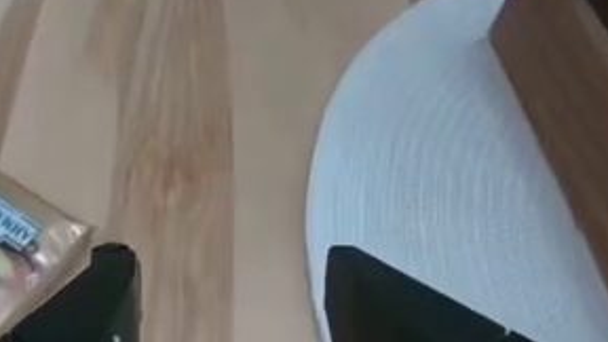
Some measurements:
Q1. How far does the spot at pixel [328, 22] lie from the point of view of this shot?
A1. Roughly 0.327 meters from the viewpoint.

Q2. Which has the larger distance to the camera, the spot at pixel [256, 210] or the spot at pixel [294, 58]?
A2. It would be the spot at pixel [294, 58].

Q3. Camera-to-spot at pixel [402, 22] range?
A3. About 0.335 meters from the camera.

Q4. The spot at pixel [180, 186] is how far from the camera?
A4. It's roughly 0.254 meters from the lens.

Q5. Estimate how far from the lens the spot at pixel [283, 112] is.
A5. Maybe 0.287 meters.

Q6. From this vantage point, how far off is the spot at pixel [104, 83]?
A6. Maybe 0.276 meters.

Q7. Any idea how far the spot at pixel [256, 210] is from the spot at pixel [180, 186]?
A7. roughly 0.030 meters

